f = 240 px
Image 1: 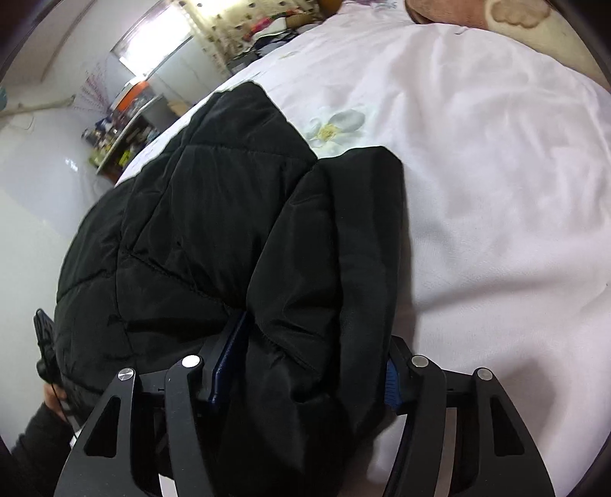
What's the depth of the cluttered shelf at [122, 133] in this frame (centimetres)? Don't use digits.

one hundred thirteen centimetres

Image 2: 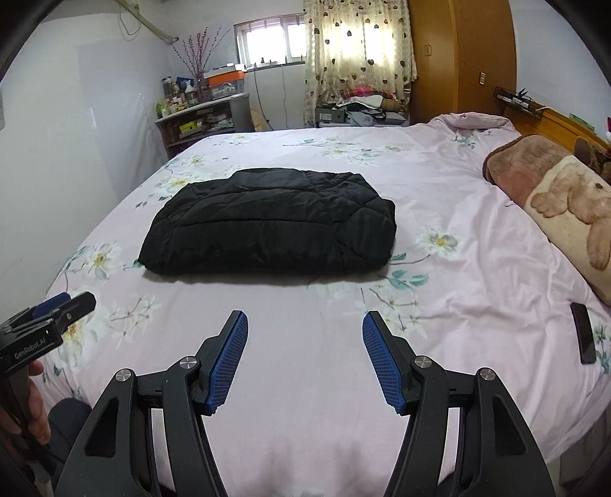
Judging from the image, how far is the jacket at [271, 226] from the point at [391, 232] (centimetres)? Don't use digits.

twenty centimetres

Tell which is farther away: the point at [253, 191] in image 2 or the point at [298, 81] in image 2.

the point at [298, 81] in image 2

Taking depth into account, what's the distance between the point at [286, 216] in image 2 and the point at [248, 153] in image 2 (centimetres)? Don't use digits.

sixty-six centimetres

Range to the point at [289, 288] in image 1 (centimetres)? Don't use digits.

nine centimetres

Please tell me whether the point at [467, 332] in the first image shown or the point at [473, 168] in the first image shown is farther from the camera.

the point at [473, 168] in the first image shown

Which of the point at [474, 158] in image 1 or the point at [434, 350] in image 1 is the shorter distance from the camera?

the point at [434, 350] in image 1

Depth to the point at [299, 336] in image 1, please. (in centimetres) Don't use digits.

eight centimetres

